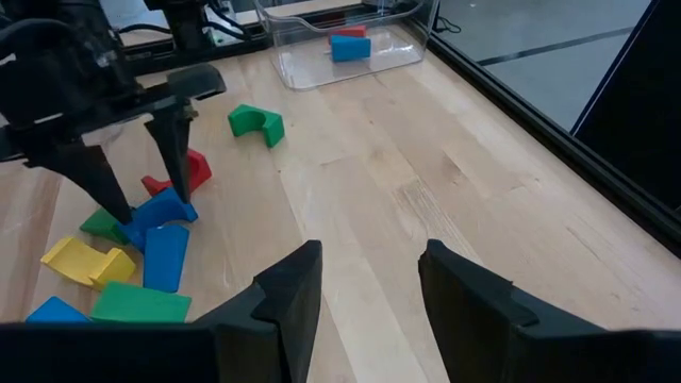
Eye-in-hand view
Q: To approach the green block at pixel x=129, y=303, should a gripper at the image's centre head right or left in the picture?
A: Left.
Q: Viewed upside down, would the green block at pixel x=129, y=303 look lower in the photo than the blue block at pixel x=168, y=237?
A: No.
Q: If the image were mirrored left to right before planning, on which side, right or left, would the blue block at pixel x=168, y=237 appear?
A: Right.
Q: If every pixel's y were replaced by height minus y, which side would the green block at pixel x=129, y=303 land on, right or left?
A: Left.
